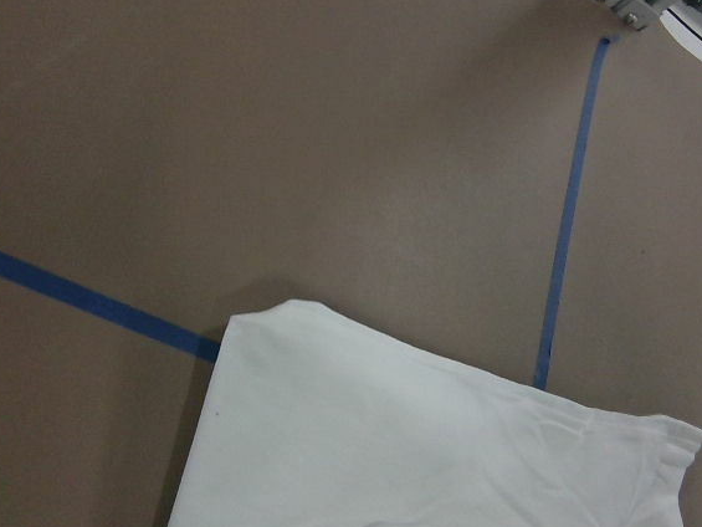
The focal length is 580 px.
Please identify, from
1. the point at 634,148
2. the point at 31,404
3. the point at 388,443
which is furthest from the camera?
the point at 634,148

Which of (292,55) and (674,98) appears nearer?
(292,55)

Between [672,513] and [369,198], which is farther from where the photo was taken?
[672,513]

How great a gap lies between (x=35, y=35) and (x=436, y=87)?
0.773ft

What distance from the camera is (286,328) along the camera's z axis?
29.7cm

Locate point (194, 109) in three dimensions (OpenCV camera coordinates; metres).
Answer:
(-0.084, -0.082, 0.309)

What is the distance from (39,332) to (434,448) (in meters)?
0.208

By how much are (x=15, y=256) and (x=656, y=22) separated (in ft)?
1.715

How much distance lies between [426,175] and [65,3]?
220mm

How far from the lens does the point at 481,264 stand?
366mm

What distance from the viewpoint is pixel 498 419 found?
34.1cm

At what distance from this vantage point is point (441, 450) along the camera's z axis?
320mm

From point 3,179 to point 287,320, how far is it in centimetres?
14.8

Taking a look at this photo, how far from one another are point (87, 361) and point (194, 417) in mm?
55

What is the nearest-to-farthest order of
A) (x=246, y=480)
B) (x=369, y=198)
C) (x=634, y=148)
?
(x=246, y=480), (x=369, y=198), (x=634, y=148)

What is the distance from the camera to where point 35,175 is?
0.877ft

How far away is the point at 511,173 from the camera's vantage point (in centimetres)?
39.5

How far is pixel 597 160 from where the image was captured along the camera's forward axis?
0.434 meters

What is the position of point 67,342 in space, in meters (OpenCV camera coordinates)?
(-0.127, 0.035, 0.256)

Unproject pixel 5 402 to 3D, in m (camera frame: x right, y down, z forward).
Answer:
(-0.146, 0.059, 0.241)

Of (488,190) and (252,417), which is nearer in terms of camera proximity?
(252,417)

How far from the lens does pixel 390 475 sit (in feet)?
0.994

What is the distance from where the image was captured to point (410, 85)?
376mm
